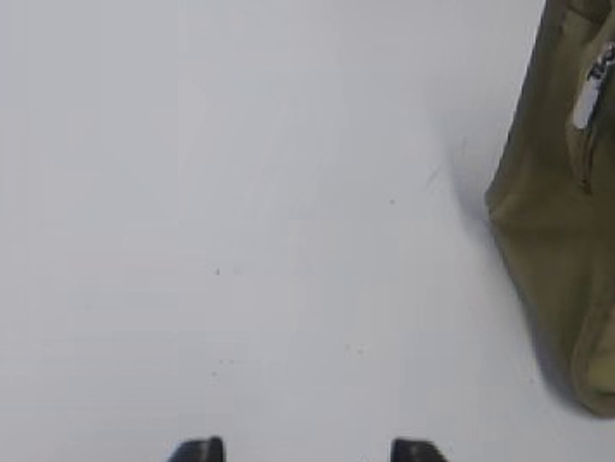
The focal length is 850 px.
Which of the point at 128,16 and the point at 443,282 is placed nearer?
the point at 443,282

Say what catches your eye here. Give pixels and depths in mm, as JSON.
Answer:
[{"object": "zipper", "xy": [596, 83], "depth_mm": 372}]

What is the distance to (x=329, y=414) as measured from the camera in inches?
16.72

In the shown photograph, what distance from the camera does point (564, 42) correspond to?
40.8cm

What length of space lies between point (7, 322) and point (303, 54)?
323 millimetres

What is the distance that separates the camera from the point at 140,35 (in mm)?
674

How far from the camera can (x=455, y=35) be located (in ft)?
2.287

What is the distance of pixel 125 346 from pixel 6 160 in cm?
18.1

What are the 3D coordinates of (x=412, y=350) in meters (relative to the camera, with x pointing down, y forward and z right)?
(0.065, 0.457, 0.057)

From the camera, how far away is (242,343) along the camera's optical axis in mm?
455

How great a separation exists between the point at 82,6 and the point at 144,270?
0.309 metres

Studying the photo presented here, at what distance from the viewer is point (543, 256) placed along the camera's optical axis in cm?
47.3

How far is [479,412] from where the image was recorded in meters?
0.430

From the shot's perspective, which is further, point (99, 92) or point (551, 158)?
point (99, 92)

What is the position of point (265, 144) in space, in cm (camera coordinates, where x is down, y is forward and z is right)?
(-5.9, 58.2, -2.9)

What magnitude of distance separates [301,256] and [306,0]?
11.99 inches

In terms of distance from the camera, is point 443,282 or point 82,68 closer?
point 443,282

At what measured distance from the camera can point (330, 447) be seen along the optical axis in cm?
41.0
